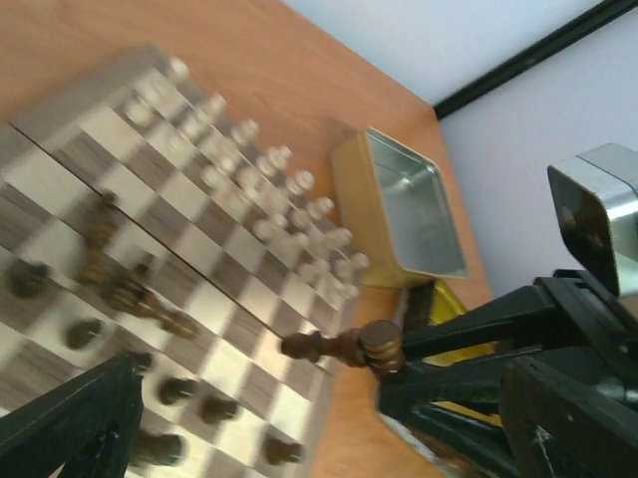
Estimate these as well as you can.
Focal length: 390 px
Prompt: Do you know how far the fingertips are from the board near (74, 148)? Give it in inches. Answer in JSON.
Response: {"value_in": 9.0}

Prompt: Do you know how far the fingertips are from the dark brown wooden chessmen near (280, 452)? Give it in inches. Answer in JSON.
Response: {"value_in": 7.5}

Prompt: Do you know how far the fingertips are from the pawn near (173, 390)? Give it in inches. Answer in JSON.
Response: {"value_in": 6.0}

